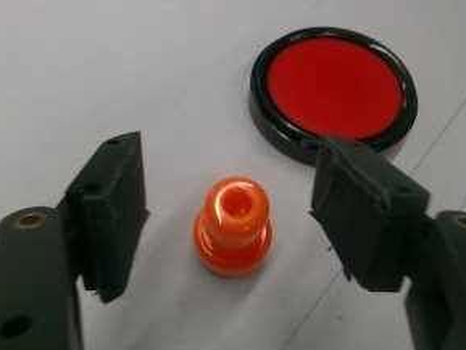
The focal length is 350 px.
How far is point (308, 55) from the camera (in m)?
0.151
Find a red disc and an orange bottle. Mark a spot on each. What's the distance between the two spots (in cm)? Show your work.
Red disc: at (332, 84), depth: about 14.4 cm
Orange bottle: at (231, 229), depth: about 9.2 cm
Offset in the image plane: about 7.2 cm
Depth offset = 14.4 - 9.2 = 5.2 cm
Total distance = sqrt(offset in the image plane^2 + depth offset^2) = sqrt(7.2^2 + 5.2^2) = 8.9 cm
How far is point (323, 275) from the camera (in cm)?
12.1
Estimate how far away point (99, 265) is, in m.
0.072
